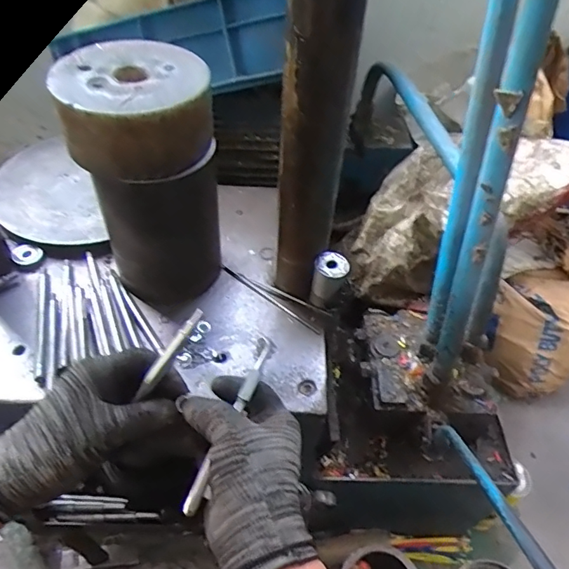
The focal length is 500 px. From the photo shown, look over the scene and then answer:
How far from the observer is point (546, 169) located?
2.148 feet

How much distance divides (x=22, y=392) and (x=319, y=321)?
13.38 inches

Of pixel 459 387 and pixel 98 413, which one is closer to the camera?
pixel 98 413

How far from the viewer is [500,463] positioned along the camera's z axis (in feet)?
2.263

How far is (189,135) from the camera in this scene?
1.638ft

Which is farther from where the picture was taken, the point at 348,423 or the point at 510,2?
the point at 348,423

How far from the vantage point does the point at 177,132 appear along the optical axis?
478 millimetres

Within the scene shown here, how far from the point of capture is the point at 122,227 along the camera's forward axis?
0.573 metres

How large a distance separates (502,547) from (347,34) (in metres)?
0.842

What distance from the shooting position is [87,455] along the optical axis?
0.358m

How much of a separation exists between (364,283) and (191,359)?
309 millimetres

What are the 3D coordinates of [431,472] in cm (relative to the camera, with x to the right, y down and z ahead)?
(19.6, 25.0, 66.7)

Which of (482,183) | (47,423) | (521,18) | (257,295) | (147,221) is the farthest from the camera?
(257,295)

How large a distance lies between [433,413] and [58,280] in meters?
0.510

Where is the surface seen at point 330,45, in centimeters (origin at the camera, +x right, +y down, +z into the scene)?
(3.8, -19.6, 41.0)

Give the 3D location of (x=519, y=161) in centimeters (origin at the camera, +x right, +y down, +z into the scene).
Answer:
(33.1, -17.3, 70.2)

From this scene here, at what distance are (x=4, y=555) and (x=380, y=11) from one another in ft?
3.662

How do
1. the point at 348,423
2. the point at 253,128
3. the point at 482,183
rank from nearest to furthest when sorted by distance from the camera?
the point at 482,183, the point at 348,423, the point at 253,128

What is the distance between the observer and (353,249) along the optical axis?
77.6cm

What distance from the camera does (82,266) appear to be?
66.1 centimetres

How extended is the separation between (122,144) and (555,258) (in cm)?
87.7

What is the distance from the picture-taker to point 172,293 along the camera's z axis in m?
0.662

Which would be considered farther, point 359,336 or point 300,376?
point 359,336
